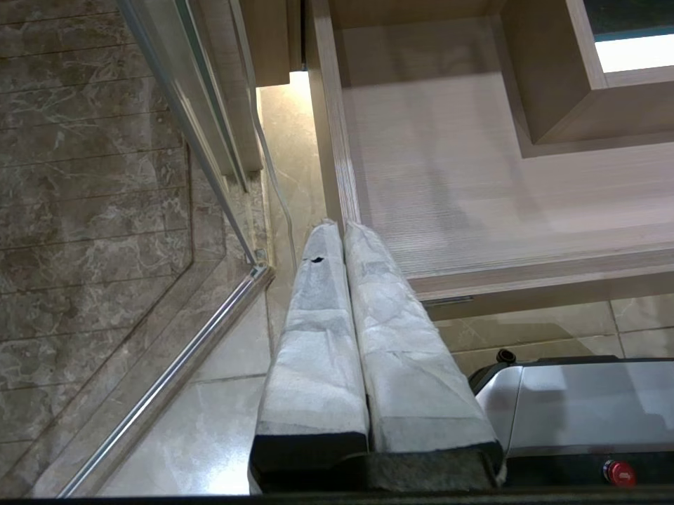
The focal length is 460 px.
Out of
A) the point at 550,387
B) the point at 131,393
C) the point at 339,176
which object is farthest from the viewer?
the point at 131,393

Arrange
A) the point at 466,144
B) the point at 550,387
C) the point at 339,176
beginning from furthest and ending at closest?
the point at 466,144, the point at 550,387, the point at 339,176

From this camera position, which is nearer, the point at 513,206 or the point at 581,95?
the point at 581,95

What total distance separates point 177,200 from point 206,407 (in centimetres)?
36.2

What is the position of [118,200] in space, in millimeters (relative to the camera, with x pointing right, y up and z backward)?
(-395, 94, -778)

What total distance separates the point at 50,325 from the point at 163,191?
29.4 centimetres

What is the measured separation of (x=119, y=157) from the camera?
2.628 feet

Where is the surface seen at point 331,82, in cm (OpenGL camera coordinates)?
(-0.8, 16.8, -44.7)

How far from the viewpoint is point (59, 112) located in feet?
2.686

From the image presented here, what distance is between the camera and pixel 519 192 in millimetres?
561

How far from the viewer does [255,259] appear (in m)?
0.738

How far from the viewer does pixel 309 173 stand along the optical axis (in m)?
0.826

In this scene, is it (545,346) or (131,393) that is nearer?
(131,393)

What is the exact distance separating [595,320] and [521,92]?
42.2 cm

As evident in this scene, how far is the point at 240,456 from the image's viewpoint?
687 mm

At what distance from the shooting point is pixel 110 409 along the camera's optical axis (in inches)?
26.30

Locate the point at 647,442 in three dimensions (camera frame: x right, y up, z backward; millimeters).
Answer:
(331, -204, -509)

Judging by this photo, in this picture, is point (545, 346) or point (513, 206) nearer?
point (513, 206)

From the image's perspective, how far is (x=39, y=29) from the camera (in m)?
0.862

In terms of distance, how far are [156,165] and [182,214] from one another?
0.367 ft

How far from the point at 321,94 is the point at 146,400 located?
1.703 feet

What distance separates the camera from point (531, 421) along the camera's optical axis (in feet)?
1.661

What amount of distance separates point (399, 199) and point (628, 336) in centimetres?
50.9
